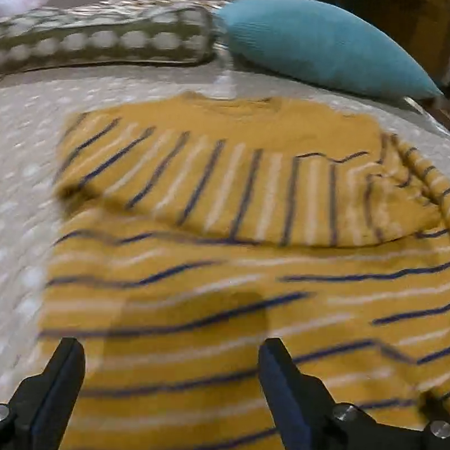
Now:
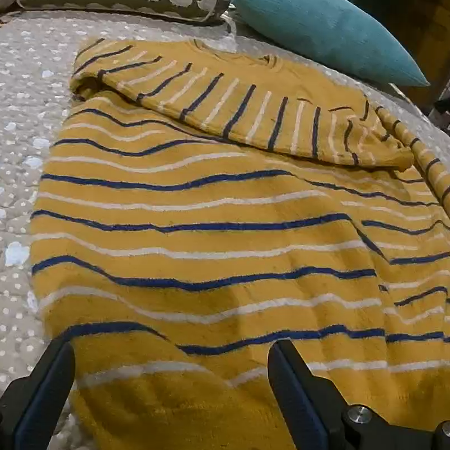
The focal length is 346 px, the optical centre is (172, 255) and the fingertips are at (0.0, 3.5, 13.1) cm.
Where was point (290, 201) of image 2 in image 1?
[312, 330]
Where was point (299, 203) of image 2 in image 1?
[322, 332]
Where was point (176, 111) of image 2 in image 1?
[173, 215]
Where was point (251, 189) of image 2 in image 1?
[268, 317]
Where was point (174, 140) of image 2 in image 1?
[173, 266]
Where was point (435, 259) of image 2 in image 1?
out of view
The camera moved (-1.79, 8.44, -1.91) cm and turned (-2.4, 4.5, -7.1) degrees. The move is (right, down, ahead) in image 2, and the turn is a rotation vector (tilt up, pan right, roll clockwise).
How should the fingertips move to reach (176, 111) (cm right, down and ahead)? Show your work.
Match in image 1: (173, 215)
Lens distortion: too large to triangulate
Depth ≈ 29.4 cm
Right of the camera ≈ 0.3 cm
Down from the camera ≈ -13.0 cm
From the fingertips = (right, down, depth) − fingertips = (0.3, -13.0, 29.4) − (0.0, 3.5, 13.1) = (0.3, -16.5, 16.3) cm
Between the fingers? no
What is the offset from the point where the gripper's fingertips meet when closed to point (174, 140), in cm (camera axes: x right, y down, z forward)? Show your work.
Match in image 1: (173, 266)
Lens distortion: small
Without the rotation = (173, 266) rotated by (2.4, -4.5, 7.1) degrees = (145, 250)
Parallax in y = 250 − 140 = 110 px
Pixels from centre = 250 − 255 = -5 px
Depth = (focal length × move down − pixels from centre × move ahead) / parallax = (346 × 8.44 − (-5) × (-1.91)) / 110 = (2920.24 − 9.55) / 110 = 2910.69 / 110 = 26.5 cm
Right of the camera ≈ 0.1 cm
Down from the camera ≈ -9.2 cm
From the fingertips = (right, down, depth) − fingertips = (0.1, -9.2, 26.5) − (0.0, 3.5, 13.1) = (0.1, -12.7, 13.4) cm
Between the fingers? no
